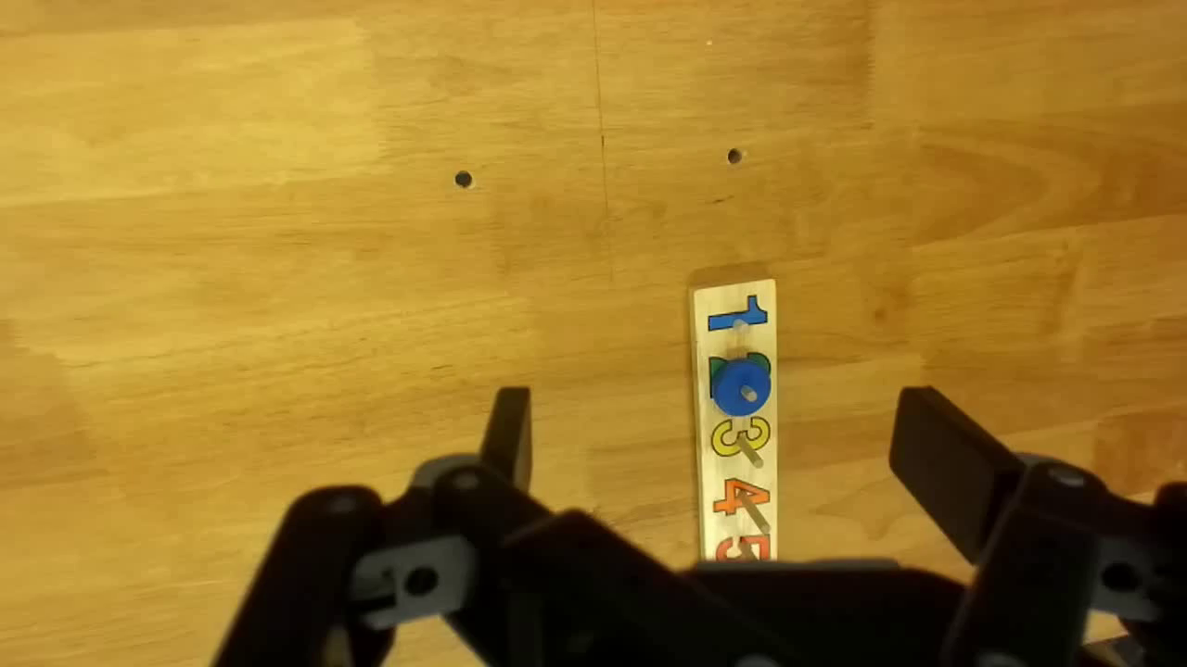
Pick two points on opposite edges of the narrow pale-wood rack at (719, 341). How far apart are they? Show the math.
Physical size ≈ 5.7 cm
Edge pixels: (695, 420), (777, 419)
Size in the image = sqrt((777 - 695)^2 + (420 - 419)^2) = 82 px
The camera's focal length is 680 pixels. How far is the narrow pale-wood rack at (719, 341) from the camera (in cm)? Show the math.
Distance = focal length * physical size / size in the image = 680 * 5.7 / 82 = 47.3 cm
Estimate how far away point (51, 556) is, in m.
0.407
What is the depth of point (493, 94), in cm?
37.7
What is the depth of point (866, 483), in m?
0.497
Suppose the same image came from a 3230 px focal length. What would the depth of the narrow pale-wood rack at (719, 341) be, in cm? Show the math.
Distance = focal length * physical size / size in the image = 3230 * 5.7 / 82 = 224.5 cm
